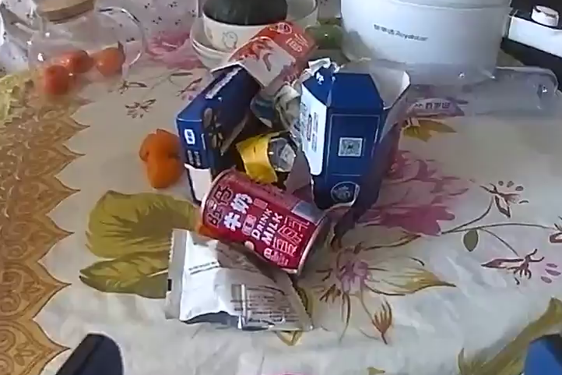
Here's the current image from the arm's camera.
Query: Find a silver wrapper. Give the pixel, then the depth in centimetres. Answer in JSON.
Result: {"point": [230, 291], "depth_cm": 31}
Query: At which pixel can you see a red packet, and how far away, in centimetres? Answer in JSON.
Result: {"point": [277, 49], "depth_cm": 45}
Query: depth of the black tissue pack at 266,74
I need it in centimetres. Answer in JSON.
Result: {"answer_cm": null}
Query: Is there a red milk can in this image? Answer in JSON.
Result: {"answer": true}
